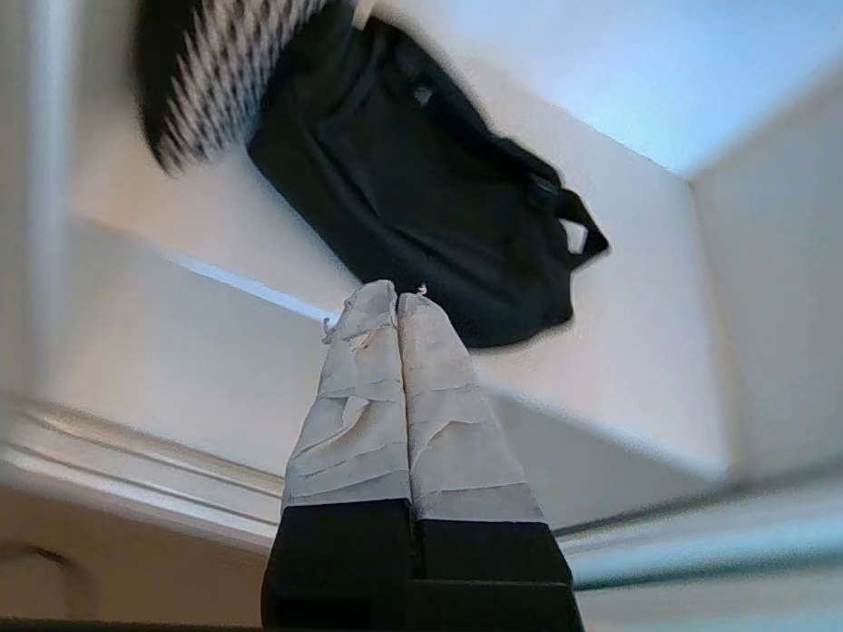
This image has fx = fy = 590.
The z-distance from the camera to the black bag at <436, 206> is 48.3 centimeters.
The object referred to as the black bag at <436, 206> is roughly 32.6 centimeters long.
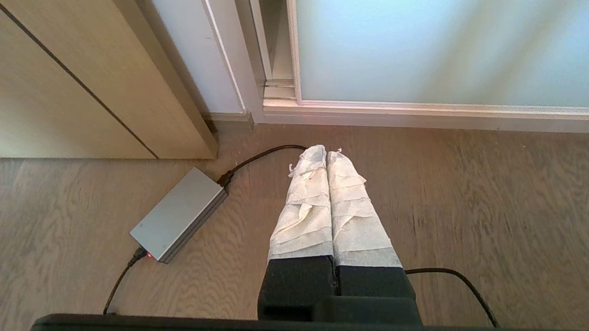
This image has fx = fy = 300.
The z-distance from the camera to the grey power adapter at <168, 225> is 67.0 centimeters.
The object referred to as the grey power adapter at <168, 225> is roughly 20.5 centimeters long.
